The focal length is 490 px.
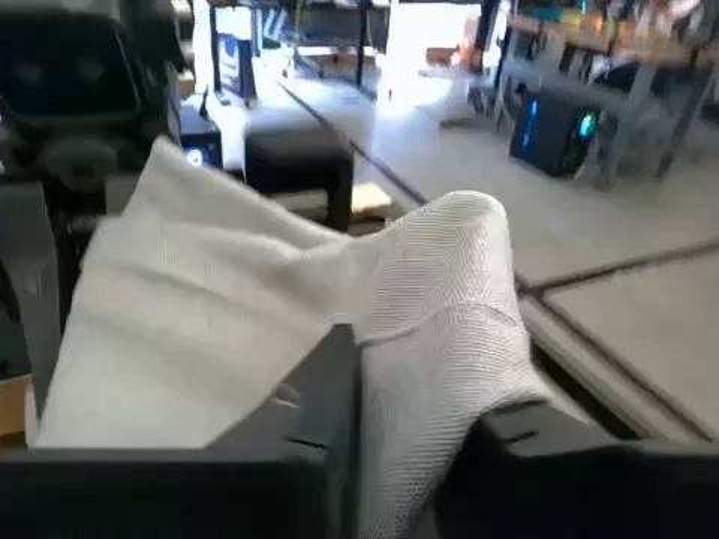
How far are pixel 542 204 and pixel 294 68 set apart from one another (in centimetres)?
281.4

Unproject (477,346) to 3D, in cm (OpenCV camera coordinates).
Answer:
(1.9, 1.2, 7.9)

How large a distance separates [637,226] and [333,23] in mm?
3043

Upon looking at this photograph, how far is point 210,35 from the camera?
3.739 meters

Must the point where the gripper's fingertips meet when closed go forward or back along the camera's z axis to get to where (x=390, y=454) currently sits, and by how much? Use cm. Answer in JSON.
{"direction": "back", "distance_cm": 2.9}

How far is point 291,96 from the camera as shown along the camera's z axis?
13.535 feet

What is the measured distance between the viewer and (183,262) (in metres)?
0.135

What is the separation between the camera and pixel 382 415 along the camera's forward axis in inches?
3.36

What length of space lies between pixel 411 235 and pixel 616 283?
2427 mm

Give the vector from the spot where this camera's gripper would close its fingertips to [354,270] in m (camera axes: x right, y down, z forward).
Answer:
(-0.008, -0.017, 0.002)

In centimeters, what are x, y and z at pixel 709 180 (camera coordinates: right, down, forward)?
(244.7, -62.4, 345.2)

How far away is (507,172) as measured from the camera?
3.215m

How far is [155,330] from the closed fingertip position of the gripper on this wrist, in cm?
6.3

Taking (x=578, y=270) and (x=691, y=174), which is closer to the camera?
(x=578, y=270)

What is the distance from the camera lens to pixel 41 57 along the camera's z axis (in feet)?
0.471

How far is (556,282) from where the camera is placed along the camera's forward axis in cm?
220.0

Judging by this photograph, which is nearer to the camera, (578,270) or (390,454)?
(390,454)

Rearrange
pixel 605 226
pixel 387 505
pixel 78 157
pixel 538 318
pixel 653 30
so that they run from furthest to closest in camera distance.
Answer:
pixel 653 30 > pixel 605 226 > pixel 538 318 > pixel 78 157 > pixel 387 505

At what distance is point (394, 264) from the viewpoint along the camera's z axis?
0.104 m

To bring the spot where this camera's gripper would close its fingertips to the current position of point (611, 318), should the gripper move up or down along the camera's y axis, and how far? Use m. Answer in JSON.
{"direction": "down", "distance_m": 0.182}

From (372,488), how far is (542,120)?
137.28 inches

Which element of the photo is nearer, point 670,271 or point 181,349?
point 181,349

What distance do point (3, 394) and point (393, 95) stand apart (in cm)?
447.7

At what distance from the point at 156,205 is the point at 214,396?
0.203 feet

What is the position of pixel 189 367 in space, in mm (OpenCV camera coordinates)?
(-43, 25, 122)

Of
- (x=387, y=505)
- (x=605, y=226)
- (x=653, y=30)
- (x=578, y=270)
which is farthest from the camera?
(x=653, y=30)

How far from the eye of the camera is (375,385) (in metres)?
0.090
